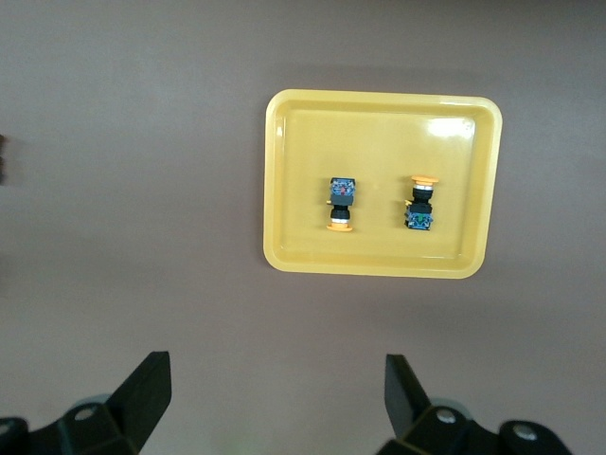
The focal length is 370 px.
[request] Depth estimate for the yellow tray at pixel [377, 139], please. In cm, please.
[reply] 54.7
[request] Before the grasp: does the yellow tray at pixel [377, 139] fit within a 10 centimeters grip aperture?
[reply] nope
